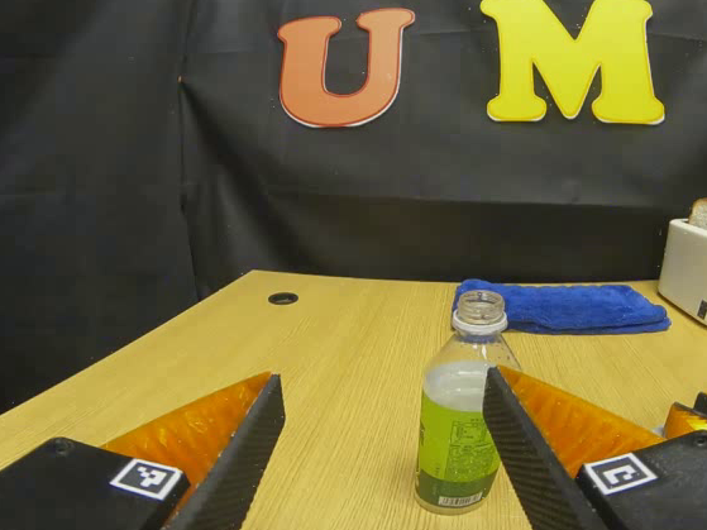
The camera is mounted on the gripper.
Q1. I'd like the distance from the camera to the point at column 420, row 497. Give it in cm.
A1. 24.9 cm, roughly.

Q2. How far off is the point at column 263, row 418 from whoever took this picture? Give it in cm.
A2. 12.6 cm or so.

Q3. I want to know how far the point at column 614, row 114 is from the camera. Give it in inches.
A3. The camera is 21.3 in from the point at column 614, row 114.

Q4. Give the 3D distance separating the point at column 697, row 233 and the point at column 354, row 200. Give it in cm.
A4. Best guess: 61.9 cm.

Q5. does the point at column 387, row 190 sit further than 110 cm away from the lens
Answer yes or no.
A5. no

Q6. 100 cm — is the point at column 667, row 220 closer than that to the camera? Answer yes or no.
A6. yes

